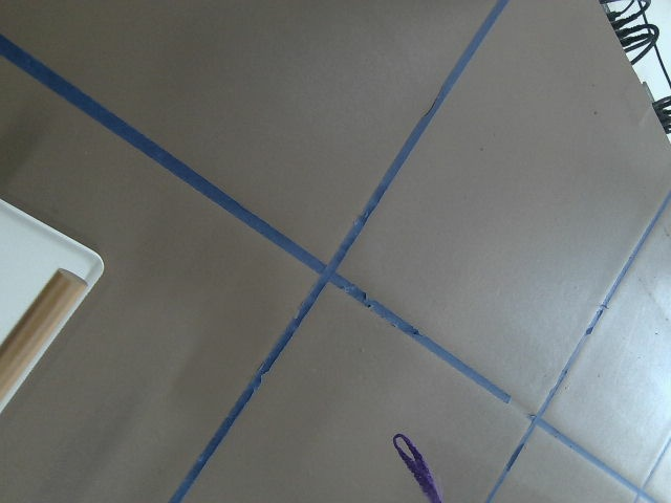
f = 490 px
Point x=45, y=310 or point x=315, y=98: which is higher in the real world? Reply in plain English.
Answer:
Of point x=45, y=310 and point x=315, y=98, point x=45, y=310 is higher.
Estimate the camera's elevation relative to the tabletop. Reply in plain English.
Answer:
The lens's height over the tabletop is 351 mm.
